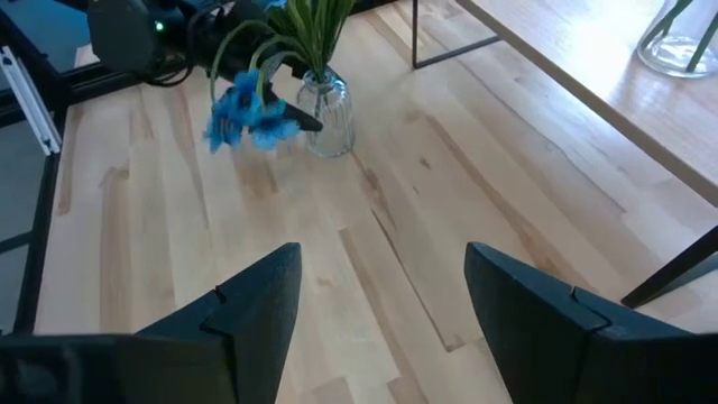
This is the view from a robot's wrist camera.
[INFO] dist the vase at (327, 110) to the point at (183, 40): 153 millimeters
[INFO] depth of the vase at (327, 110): 401 millimeters
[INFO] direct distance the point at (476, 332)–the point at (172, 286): 299 millimeters
